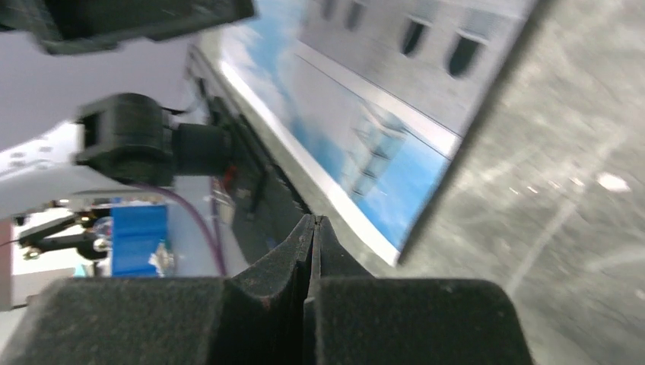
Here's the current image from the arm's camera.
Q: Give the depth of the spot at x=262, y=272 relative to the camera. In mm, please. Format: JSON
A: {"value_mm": 82}
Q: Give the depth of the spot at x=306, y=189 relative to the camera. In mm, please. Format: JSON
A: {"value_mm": 283}
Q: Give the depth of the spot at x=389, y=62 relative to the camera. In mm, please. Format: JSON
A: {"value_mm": 196}
